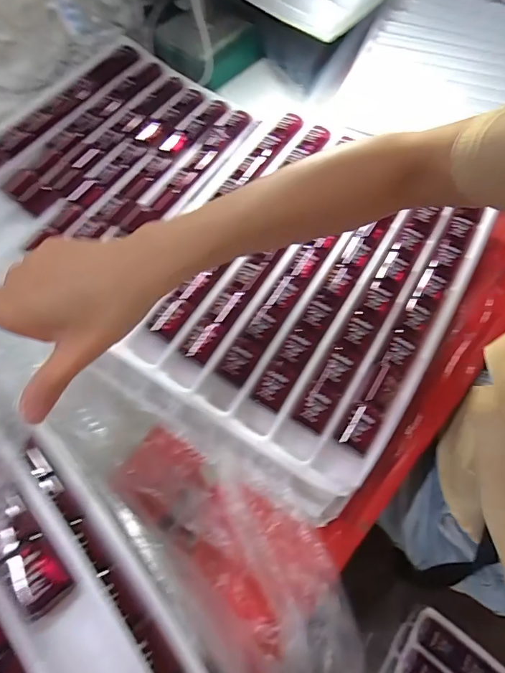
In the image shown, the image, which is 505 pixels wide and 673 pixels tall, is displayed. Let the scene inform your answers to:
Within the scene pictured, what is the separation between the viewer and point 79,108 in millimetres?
603

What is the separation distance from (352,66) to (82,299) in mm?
576

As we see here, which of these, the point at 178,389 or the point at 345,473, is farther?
the point at 178,389

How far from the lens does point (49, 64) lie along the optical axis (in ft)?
2.15

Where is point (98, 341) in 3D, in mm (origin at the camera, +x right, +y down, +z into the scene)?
(-96, 2, 272)

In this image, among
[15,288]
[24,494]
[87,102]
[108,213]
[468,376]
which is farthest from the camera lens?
[87,102]

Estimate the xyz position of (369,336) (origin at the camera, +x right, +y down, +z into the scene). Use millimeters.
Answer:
(115, -1, 403)

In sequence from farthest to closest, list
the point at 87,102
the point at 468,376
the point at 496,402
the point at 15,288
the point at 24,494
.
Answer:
the point at 87,102
the point at 468,376
the point at 496,402
the point at 24,494
the point at 15,288

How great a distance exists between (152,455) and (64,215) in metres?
0.33

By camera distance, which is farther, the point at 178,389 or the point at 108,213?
the point at 108,213

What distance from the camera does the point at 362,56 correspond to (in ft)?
1.95

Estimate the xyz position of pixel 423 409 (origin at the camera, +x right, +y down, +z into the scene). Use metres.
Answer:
(0.186, 0.077, 0.446)

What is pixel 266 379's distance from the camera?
0.39 m

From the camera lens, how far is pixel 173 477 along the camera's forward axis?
42.1 cm

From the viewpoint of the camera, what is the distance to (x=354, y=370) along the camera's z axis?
39.2 centimetres

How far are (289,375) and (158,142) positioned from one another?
404 millimetres

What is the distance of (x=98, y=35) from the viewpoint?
66.8 centimetres

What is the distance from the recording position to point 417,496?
1.563ft

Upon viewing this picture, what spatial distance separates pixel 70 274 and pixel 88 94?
0.50 meters

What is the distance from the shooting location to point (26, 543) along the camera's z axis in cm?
28.4

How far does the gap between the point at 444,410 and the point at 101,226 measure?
45.9cm

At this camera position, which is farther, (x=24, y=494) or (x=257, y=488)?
(x=257, y=488)

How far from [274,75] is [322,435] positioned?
571mm
